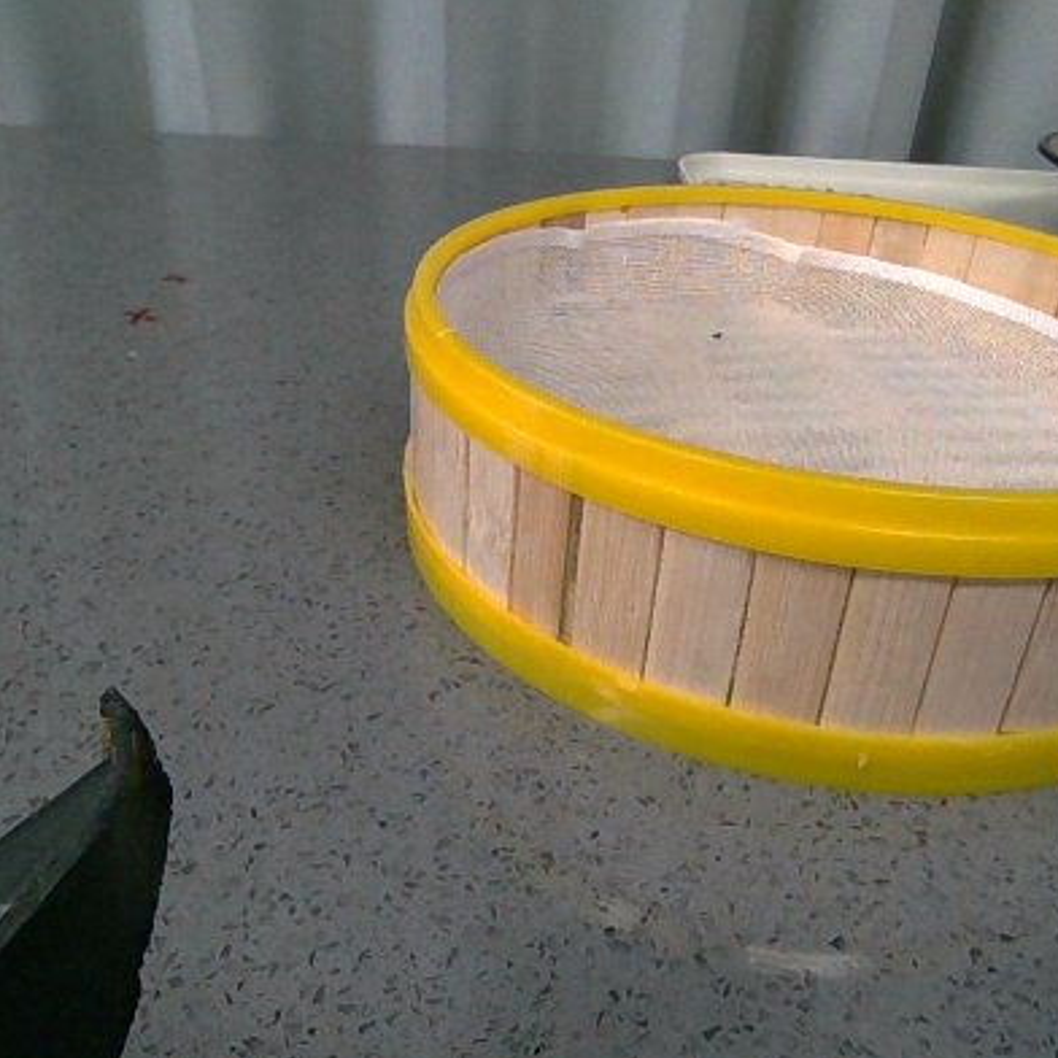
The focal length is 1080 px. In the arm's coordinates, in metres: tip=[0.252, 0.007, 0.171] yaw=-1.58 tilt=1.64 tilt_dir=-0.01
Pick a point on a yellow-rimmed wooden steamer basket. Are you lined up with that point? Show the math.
Yellow-rimmed wooden steamer basket: pixel (778, 619)
Spot straight below the gripper: below the image
Error right in the image ≈ 0.040 m
Error up in the image ≈ 0.087 m
Image right, in the arm's axes = (cos(yaw), sin(yaw)) = (cos(-1.58), sin(-1.58)) = (-0.009, -1.000)
Image up, in the arm's axes = (-sin(yaw), cos(yaw)) = (1.000, -0.009)
Move = error right × image right + error up × image up = 0.040 × (-0.009, -1.000) + 0.087 × (1.000, -0.009) = (0.087, -0.041) m
Goal = tip + move = (0.252, 0.007) + (0.087, -0.041) = (0.339, -0.034) m
Length of the move = √(0.087² + (-0.041)²) = 0.096 m
Lined up (within 0.02 m)? 0.096 ≥ 0.02, so no
